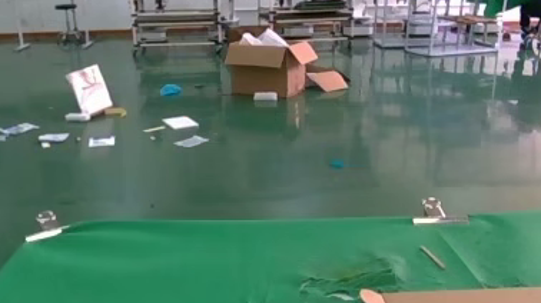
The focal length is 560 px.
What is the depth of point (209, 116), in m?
3.87
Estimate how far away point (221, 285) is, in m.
0.66
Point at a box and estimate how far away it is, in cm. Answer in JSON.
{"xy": [269, 65], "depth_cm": 418.1}
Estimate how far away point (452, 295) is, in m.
0.60
